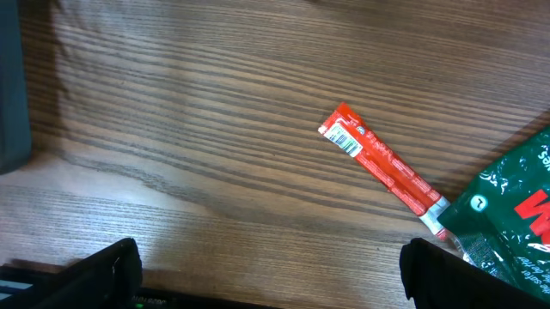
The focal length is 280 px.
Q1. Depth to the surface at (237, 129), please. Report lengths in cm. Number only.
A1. 25.0

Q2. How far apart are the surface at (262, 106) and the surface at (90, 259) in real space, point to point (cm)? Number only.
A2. 19.1

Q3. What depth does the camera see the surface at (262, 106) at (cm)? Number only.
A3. 24.7

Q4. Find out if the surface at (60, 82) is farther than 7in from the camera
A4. yes

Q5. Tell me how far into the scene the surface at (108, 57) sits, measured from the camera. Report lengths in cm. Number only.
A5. 24.3

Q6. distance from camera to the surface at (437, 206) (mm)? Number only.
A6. 245

